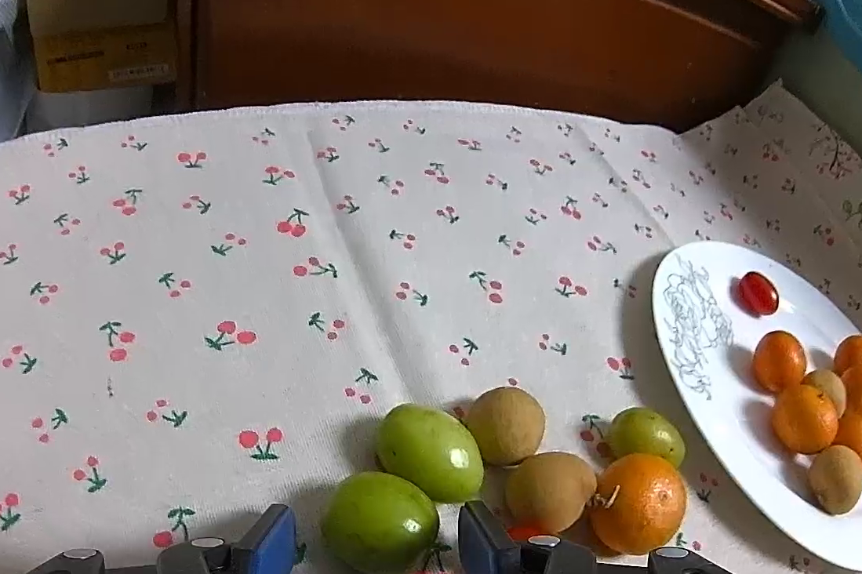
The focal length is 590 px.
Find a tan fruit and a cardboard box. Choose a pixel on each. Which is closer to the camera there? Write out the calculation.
Tan fruit: at (505, 419), depth ≈ 18.4 cm
Cardboard box: at (100, 12), depth ≈ 36.4 cm
Compare the depths: 18.4 < 36.4
Closer: tan fruit
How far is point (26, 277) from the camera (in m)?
0.202
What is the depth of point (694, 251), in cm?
28.5
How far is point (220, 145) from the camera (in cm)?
26.9
